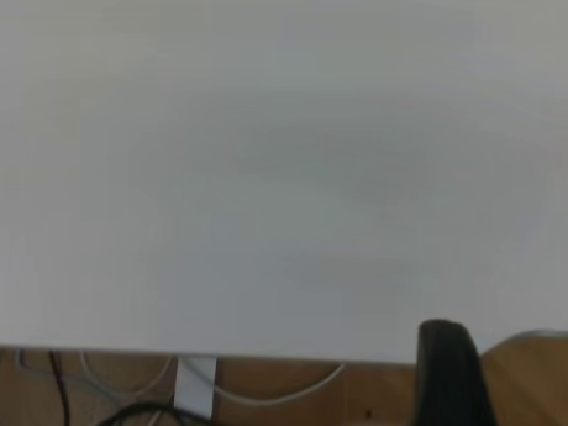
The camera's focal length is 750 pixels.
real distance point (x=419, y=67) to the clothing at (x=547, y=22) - Clothing not found
point (x=25, y=42) depth estimate - 53.9cm
pixel of the desk - (x=293, y=142)
